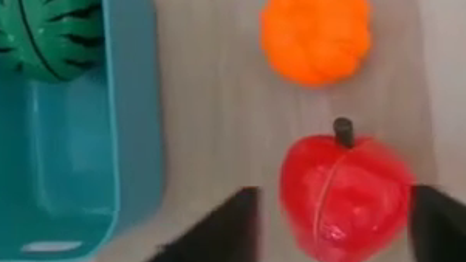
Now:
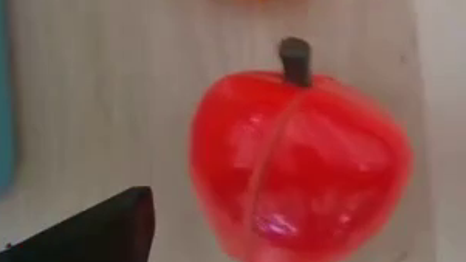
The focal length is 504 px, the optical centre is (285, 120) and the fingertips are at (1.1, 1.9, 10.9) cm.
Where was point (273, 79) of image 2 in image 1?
[330, 142]
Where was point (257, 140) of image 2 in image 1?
[321, 181]
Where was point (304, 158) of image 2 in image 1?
[349, 192]
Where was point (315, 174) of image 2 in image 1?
[356, 202]
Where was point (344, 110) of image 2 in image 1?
[373, 163]
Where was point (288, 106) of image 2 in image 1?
[339, 160]
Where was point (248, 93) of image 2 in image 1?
[315, 151]
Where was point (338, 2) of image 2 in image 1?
[375, 84]
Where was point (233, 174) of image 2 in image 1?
[307, 202]
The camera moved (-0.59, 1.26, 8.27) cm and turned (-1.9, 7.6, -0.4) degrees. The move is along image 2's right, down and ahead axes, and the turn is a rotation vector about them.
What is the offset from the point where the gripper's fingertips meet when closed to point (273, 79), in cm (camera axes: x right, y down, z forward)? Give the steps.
Match in image 1: (330, 142)
Lens distortion: small
With the camera's turn undone = (330, 142) rotated by (1.9, -7.6, 0.4) degrees = (263, 125)
Shift in y = 125 − 79 = 46 px
Pixels from centre = 125 − 120 = 5 px
Depth = (focal length × move down − pixels from centre × move ahead) ÷ shift = (504 × 1.26 − 5 × 8.27) ÷ 46 = (635.04 − 41.35) ÷ 46 = 593.69 ÷ 46 = 12.9 cm
Right of the camera = (x − centre x) × depth ÷ focal length = (273 − 285) × 12.9 ÷ 504 = -0.3 cm
Down from the camera = (y − centre y) × depth ÷ focal length = (79 − 120) × 12.9 ÷ 504 = -1.0 cm
Offset = (right, down, depth) − fingertips = (-0.3, -1.0, 12.9) − (1.1, 1.9, 10.9) = (-1.4, -2.9, 2.0) cm
Between the fingers? no
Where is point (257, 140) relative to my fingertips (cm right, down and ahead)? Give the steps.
Match in image 1: (321, 181)
Lens distortion: small
With the camera's turn undone = (321, 181) rotated by (1.9, -7.6, 0.4) degrees = (254, 164)
Shift in y = 164 − 140 = 24 px
Pixels from centre = 164 − 120 = 44 px
Depth = (focal length × move down − pixels from centre × move ahead) ÷ shift = (504 × 1.26 − 44 × 8.27) ÷ 24 = (635.04 − 363.88) ÷ 24 = 271.16 ÷ 24 = 11.3 cm
Right of the camera = (x − centre x) × depth ÷ focal length = (257 − 285) × 11.3 ÷ 504 = -0.6 cm
Down from the camera = (y − centre y) × depth ÷ focal length = (140 − 120) × 11.3 ÷ 504 = 0.4 cm
Offset = (right, down, depth) − fingertips = (-0.6, 0.4, 11.3) − (1.1, 1.9, 10.9) = (-1.7, -1.5, 0.4) cm
Between the fingers? maybe
